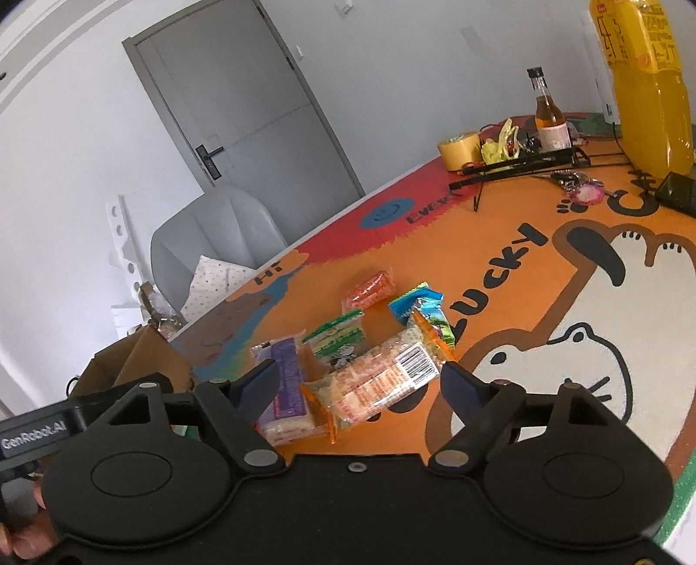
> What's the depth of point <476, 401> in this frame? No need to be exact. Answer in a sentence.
Point <476, 401> lies at roughly 10 centimeters from the camera.
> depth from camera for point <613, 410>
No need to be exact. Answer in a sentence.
Measured from the camera, point <613, 410> is 14 centimeters away.
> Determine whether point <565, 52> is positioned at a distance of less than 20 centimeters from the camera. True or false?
False
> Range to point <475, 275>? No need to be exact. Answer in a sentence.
Measured from the camera, point <475, 275> is 30 centimeters away.
